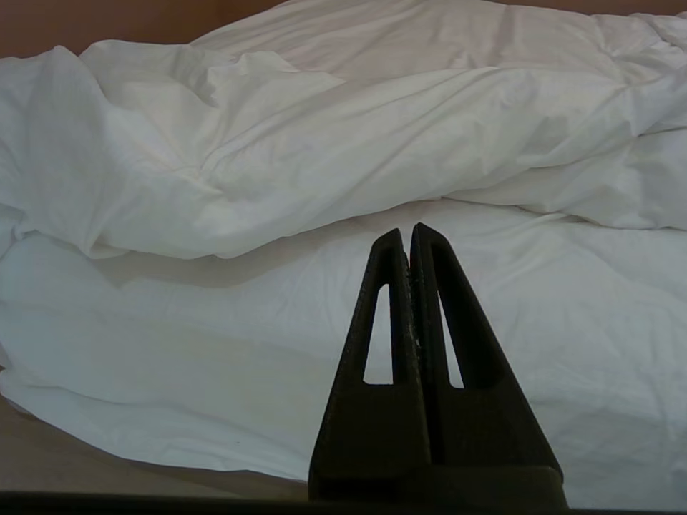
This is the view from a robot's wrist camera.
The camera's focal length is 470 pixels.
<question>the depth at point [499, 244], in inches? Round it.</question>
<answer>Point [499, 244] sits about 22 inches away.</answer>
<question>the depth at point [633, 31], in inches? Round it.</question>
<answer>Point [633, 31] sits about 54 inches away.</answer>
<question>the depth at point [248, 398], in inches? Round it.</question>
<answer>Point [248, 398] sits about 22 inches away.</answer>
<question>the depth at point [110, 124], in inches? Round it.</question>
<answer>Point [110, 124] sits about 17 inches away.</answer>
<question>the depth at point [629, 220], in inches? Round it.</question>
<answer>Point [629, 220] sits about 24 inches away.</answer>
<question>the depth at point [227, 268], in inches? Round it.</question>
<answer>Point [227, 268] sits about 21 inches away.</answer>
